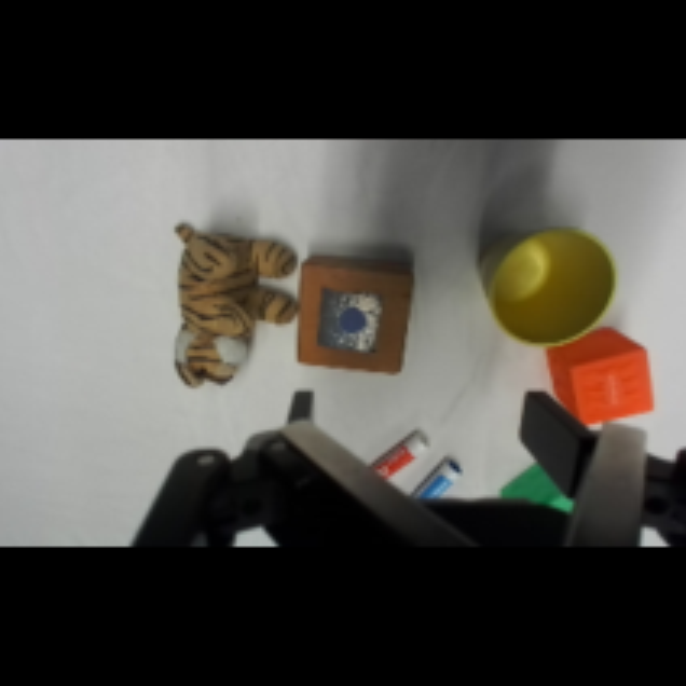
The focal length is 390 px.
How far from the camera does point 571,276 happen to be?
1.019 feet

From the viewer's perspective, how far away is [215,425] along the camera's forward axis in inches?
16.31

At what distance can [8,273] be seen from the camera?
0.374 meters

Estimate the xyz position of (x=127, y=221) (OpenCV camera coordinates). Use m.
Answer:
(-0.192, -0.108, 0.349)

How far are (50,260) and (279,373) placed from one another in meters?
0.239

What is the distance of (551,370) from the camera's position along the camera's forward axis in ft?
1.178

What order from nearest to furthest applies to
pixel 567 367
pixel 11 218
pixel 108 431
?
1. pixel 567 367
2. pixel 11 218
3. pixel 108 431

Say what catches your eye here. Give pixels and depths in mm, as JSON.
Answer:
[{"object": "tiger", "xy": [228, 302], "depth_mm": 300}, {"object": "brown block", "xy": [354, 312], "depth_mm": 324}, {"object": "orange cube", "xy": [603, 380], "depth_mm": 309}, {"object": "white bench", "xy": [76, 241], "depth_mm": 359}, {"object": "yellow cup", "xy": [551, 283], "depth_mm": 329}]

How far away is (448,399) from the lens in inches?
15.10

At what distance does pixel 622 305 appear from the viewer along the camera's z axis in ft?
1.118

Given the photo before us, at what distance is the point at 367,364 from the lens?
0.337 meters

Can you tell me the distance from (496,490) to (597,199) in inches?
11.54

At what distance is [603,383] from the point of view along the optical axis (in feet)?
1.015

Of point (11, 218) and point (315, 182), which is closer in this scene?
point (315, 182)

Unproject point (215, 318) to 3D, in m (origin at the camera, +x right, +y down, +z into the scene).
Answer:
(-0.098, -0.019, 0.301)

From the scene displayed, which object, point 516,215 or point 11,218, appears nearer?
point 516,215

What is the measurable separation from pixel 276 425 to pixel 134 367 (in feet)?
0.513

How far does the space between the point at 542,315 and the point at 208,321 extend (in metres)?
0.265
